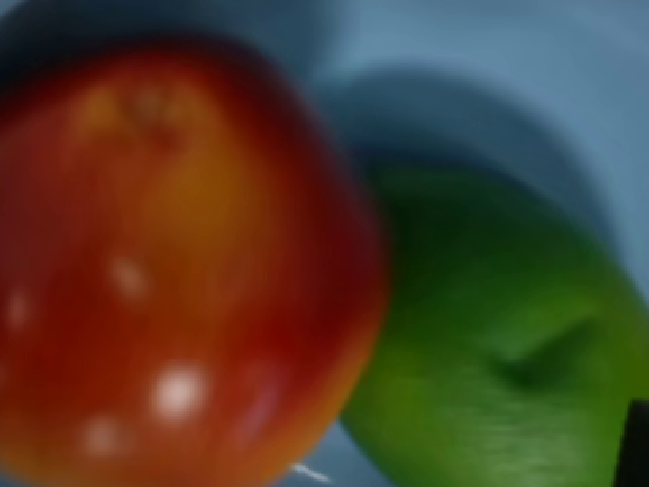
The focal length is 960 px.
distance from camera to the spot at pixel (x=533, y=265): 17 cm
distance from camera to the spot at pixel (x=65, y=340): 14 cm
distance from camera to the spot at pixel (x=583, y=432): 17 cm
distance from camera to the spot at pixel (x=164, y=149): 14 cm
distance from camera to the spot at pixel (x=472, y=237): 18 cm
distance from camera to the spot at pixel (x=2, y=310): 14 cm
